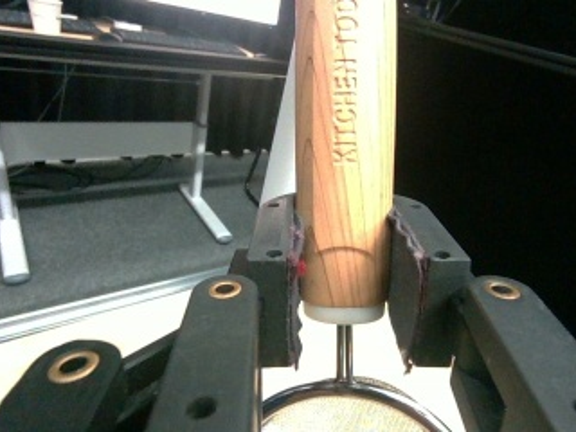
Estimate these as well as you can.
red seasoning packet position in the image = No red seasoning packet in this image
less depth (the point at (193,69) vs the point at (134,22)) = The point at (193,69)
the wooden-handled strainer @ (346,153) camera depth = 3.6 in
